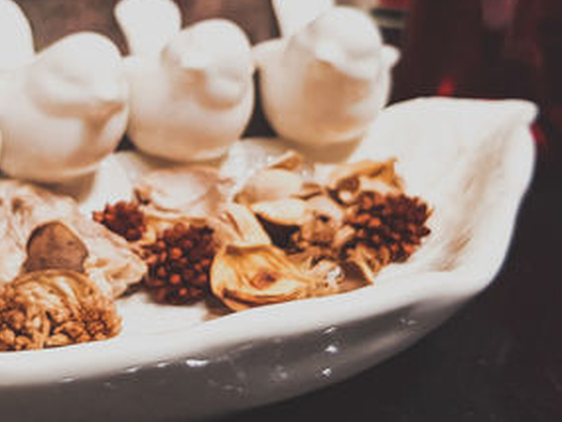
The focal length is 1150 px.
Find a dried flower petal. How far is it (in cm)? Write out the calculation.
Pixel: (257, 277)
Endpoints: (211, 273), (316, 282)
Size in pixels = √((316 − 211)² + (282 − 273)²) = 105 px
True size ≈ 2.9 cm
Distance = focal length × true size ÷ size in pixels = 1150 × 2.9 ÷ 105 = 31.8 cm
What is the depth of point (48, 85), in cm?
34.0
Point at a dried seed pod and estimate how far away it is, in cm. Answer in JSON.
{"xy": [34, 314], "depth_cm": 28.3}
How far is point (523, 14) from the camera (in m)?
0.470
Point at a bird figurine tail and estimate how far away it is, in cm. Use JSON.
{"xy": [0, 30], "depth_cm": 36.7}
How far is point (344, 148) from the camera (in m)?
0.428
